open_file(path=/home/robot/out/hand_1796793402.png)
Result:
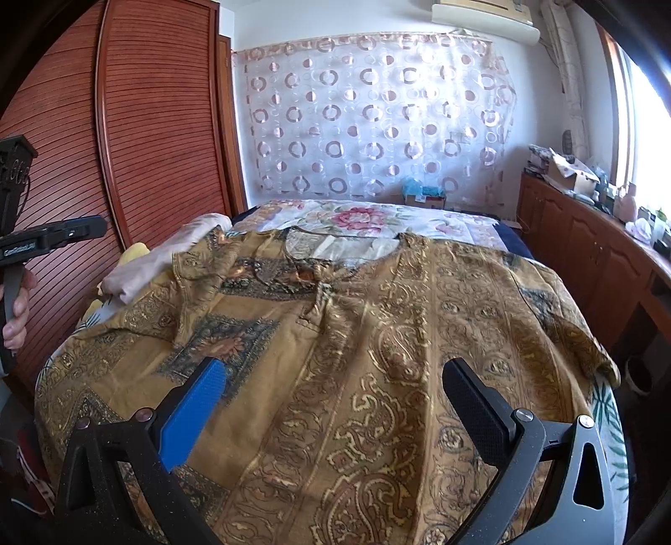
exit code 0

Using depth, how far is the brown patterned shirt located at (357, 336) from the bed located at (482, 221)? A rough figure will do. 1289 mm
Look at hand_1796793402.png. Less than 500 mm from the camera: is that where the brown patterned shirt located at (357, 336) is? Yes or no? yes
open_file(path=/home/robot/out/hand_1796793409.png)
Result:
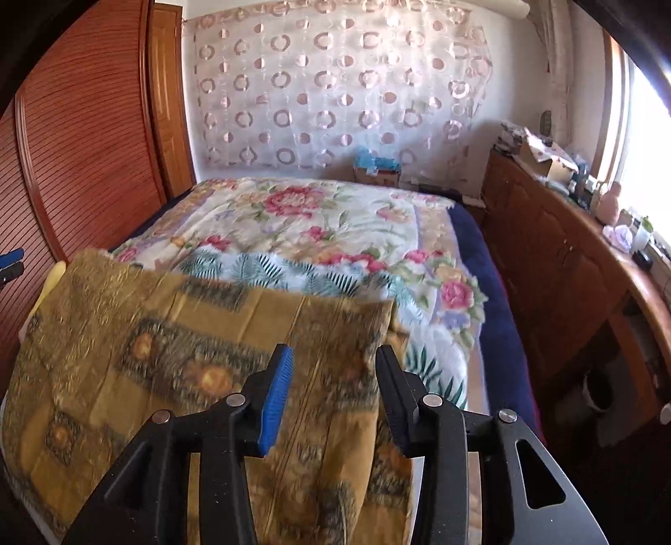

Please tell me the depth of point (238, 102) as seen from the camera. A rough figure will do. 1481 mm
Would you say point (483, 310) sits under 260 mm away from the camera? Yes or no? no
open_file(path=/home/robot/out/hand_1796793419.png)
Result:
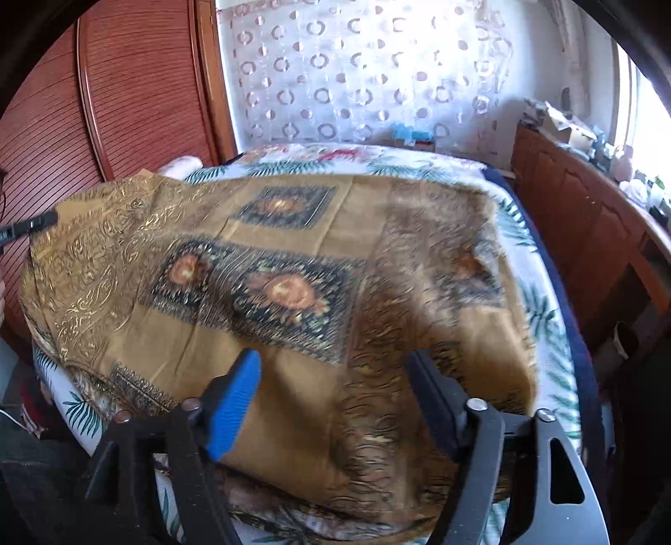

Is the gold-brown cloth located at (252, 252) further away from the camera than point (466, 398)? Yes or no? yes
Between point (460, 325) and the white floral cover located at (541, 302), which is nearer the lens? point (460, 325)
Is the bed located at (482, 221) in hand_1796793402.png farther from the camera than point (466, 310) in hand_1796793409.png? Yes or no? yes
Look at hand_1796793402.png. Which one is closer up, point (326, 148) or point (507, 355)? point (507, 355)
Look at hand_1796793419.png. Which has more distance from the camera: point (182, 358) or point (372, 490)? point (182, 358)
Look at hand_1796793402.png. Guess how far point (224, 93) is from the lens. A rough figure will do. 1017 mm
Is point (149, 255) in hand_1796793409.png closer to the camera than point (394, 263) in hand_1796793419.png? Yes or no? no
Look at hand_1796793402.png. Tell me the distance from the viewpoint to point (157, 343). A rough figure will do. 219 mm
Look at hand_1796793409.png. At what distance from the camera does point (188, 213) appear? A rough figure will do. 948 mm
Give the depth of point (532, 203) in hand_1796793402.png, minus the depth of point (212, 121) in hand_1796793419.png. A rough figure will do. 331 mm
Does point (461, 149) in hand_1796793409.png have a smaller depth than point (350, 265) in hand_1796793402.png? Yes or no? no
